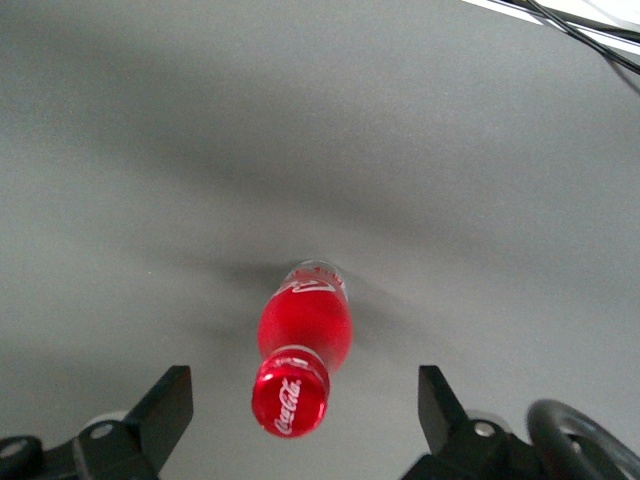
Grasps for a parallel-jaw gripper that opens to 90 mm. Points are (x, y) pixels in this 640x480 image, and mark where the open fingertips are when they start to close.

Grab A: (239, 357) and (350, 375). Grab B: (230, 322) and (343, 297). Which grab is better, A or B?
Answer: A

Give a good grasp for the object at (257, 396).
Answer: [[236, 356], [353, 377]]

